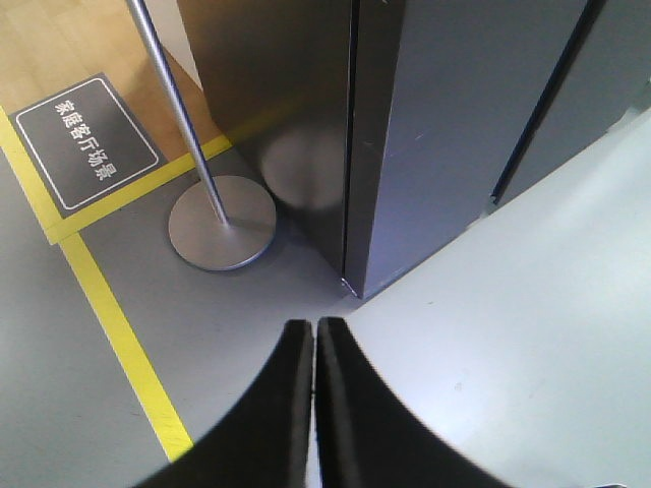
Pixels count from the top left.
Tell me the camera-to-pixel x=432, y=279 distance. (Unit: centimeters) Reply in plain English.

That's 119.1cm.

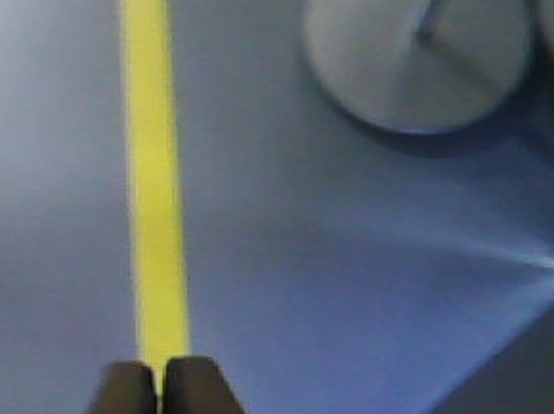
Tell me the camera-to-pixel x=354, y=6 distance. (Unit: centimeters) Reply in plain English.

That's 122.7cm.

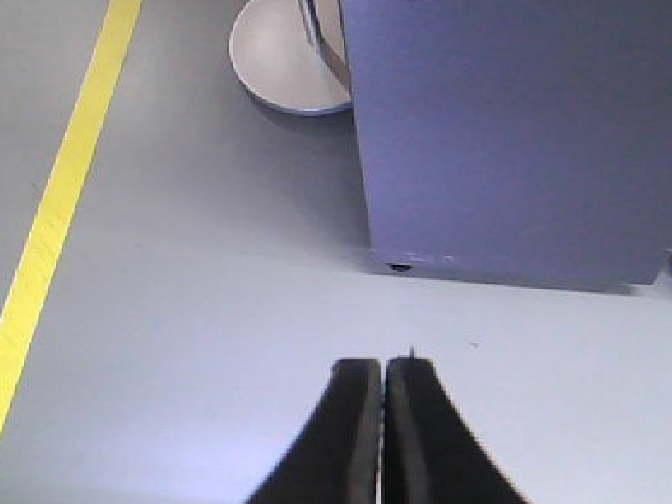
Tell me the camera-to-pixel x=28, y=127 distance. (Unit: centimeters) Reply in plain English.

That's 136.0cm.

